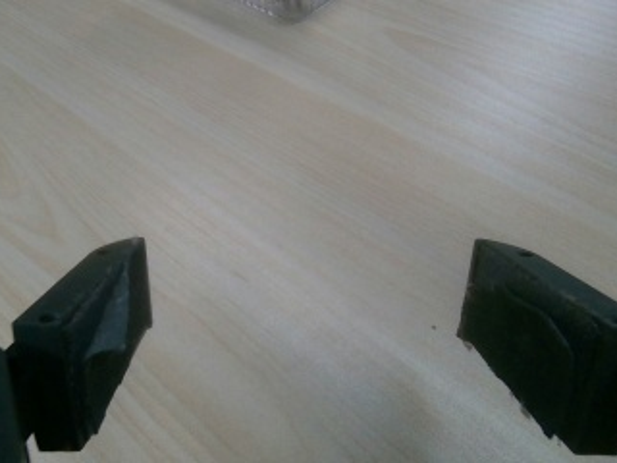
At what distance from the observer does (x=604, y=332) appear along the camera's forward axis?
2.64 inches

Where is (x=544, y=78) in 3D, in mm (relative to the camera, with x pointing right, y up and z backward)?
(112, 74, -212)

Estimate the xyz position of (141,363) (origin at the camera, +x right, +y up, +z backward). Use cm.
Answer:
(-5.5, -4.4, -13.4)

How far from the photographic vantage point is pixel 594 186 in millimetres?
176

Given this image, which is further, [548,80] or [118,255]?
[548,80]

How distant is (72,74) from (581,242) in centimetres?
24.8

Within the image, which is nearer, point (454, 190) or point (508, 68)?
point (454, 190)

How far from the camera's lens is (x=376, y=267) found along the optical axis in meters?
0.155

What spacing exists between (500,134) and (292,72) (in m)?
0.102

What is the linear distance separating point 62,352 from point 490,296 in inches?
3.14

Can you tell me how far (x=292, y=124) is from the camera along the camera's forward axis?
0.193 metres

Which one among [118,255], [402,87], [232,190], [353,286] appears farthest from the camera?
[402,87]

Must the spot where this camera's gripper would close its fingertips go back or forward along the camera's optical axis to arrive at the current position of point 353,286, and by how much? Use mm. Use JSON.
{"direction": "forward", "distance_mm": 38}

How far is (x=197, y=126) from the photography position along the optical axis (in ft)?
0.631

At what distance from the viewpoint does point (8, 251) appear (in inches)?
6.08

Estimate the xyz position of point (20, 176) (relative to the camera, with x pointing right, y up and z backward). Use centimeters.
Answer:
(-12.9, 2.5, -17.5)

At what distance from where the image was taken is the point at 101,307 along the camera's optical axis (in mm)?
70

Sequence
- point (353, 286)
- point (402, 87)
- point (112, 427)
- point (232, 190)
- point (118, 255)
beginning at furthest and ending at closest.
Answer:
point (402, 87), point (232, 190), point (353, 286), point (112, 427), point (118, 255)

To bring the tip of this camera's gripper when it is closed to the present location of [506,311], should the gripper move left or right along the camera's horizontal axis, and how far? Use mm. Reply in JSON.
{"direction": "right", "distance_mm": 41}

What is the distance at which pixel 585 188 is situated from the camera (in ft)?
0.577

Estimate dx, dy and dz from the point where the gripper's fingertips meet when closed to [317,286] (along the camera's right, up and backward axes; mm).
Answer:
(5, -13, -38)

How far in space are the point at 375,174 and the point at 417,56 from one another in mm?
83

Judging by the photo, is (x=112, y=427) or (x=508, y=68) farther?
(x=508, y=68)

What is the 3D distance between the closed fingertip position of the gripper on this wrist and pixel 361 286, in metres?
0.045

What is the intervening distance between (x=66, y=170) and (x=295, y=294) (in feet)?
0.387

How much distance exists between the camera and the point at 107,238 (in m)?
0.159

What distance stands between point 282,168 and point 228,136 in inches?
1.26
